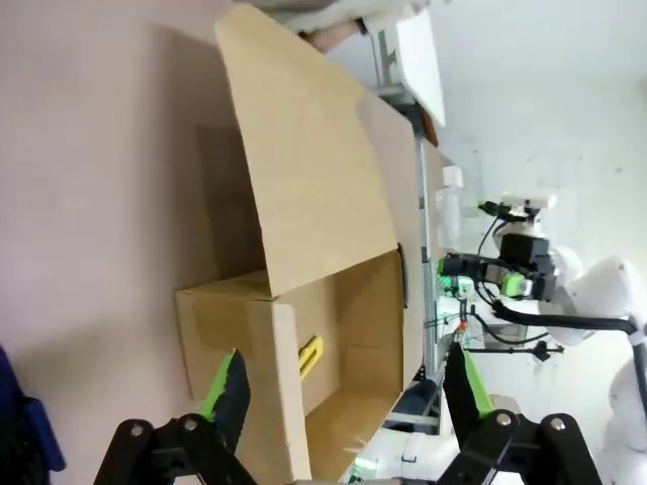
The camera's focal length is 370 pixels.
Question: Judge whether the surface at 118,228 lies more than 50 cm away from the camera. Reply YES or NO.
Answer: NO

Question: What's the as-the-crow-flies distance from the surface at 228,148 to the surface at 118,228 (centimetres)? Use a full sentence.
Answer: The real-world distance between the surface at 228,148 and the surface at 118,228 is approximately 12.7 cm.

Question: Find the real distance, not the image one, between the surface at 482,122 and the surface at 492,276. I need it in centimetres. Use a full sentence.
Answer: A straight line from the surface at 482,122 to the surface at 492,276 would be 287.8 cm long.

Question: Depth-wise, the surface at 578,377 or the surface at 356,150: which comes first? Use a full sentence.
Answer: Between the surface at 356,150 and the surface at 578,377, the nearer to the camera turns out to be the surface at 356,150.

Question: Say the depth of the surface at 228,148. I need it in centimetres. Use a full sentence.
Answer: Relative to the camera, the surface at 228,148 sits at a depth of 29.6 cm.

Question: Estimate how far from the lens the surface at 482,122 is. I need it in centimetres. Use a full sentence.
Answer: The surface at 482,122 lies at roughly 282.8 cm from the camera.

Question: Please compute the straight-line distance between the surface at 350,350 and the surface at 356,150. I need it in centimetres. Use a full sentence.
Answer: The distance separating the surface at 350,350 and the surface at 356,150 is roughly 24.6 cm.

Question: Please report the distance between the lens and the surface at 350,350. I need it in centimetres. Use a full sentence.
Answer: In camera coordinates, the surface at 350,350 has a depth of 44.9 cm.

